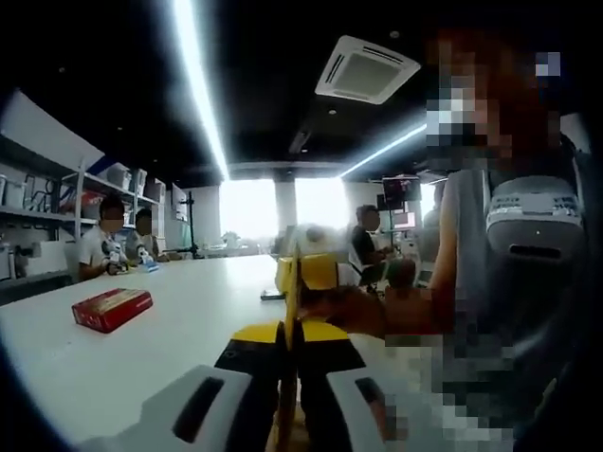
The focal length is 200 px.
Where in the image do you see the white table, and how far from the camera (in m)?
(188,321), 0.388 m

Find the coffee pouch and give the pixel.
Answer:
[291,292]

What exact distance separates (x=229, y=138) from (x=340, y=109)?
7.121 ft

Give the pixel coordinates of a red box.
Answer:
(112, 309)

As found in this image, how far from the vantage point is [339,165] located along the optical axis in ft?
16.691

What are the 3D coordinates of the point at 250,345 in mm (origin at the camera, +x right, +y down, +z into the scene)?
(-23, 56, 80)

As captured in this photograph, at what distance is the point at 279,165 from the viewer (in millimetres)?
4887

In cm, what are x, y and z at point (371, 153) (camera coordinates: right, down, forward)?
(176.4, -183.9, 463.3)

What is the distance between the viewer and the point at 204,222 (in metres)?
4.861

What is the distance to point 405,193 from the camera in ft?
8.822

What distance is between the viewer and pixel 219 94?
2.142 m

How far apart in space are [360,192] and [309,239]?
5.675 metres

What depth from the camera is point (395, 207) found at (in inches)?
110.00

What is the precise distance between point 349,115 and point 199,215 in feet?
14.159

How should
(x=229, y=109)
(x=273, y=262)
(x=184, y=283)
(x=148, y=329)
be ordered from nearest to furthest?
1. (x=148, y=329)
2. (x=184, y=283)
3. (x=273, y=262)
4. (x=229, y=109)

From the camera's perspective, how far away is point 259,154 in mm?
4560

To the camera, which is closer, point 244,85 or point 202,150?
point 244,85

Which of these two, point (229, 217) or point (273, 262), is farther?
point (229, 217)

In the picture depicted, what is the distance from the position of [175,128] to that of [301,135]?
7.722 feet

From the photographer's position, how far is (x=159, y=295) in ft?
1.886
